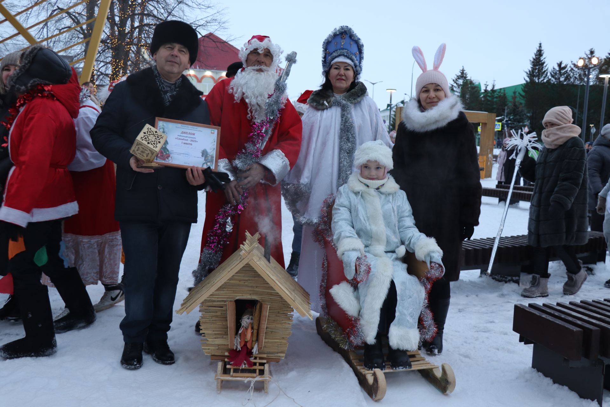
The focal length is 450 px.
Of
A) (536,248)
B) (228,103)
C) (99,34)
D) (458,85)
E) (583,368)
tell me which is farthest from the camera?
(458,85)

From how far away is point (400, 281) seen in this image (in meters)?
2.91

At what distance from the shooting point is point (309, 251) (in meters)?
3.73

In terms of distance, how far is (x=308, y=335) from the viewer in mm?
3674

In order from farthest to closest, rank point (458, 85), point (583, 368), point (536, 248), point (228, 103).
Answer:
point (458, 85) → point (536, 248) → point (228, 103) → point (583, 368)

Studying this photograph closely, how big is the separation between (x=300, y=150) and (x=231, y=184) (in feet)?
2.55

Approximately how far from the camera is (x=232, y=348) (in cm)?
281

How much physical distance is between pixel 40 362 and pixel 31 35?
5571 mm

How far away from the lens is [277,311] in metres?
2.85

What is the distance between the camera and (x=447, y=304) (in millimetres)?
3488

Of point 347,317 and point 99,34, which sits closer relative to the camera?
point 347,317

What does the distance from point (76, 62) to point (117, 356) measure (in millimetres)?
5274

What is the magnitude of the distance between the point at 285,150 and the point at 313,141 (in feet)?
1.18

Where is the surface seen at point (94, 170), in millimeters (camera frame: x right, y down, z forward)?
(-1735, -271, 3670)

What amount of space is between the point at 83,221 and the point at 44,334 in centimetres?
100

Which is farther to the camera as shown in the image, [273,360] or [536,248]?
[536,248]

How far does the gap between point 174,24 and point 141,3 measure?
1361 centimetres

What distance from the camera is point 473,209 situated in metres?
3.35

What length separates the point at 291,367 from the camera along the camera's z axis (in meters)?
3.05

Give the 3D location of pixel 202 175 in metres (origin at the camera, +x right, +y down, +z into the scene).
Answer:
(-0.66, -0.18, 2.86)

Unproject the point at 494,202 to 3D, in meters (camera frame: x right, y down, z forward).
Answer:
(6.08, -0.04, 14.30)

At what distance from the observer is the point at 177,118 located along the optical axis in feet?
9.64

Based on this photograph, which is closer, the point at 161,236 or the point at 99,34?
the point at 161,236
